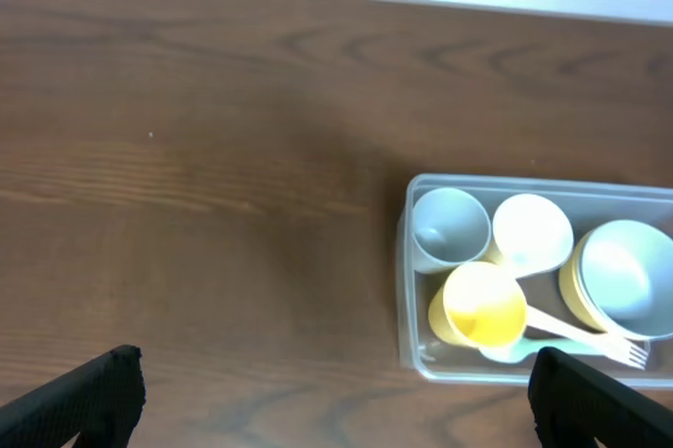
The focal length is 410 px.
1. What's the distance from the claw tips to the yellow cup @ <476, 310>?
0.331 m.
